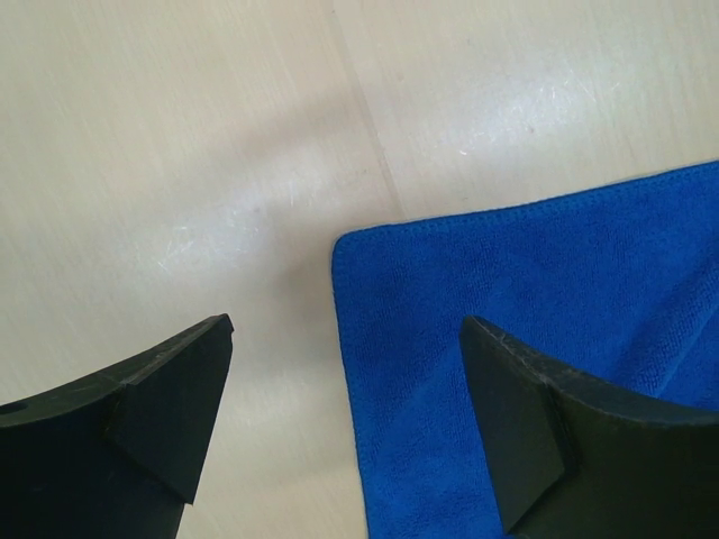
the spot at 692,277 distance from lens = 7.2 in.
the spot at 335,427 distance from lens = 8.0 in.
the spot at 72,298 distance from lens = 7.5 in.
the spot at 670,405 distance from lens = 2.9 in.
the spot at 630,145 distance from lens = 7.0 in.
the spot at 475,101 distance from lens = 6.9 in.
